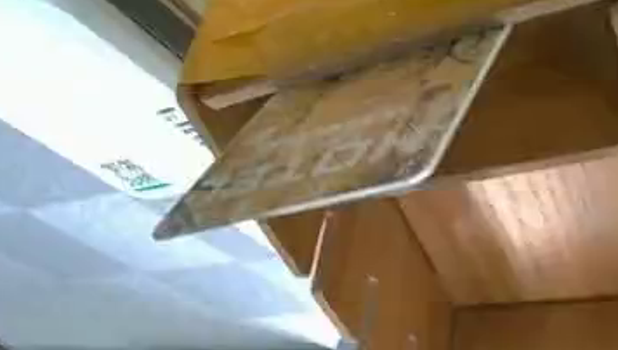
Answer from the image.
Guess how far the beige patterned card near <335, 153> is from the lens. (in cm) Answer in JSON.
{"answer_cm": 12.1}
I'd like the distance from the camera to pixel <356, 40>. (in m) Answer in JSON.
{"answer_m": 0.149}
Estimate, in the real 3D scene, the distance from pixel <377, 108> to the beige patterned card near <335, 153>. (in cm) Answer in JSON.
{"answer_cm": 1.3}
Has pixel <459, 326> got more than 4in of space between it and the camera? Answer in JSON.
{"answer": true}
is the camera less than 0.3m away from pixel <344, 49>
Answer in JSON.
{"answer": true}
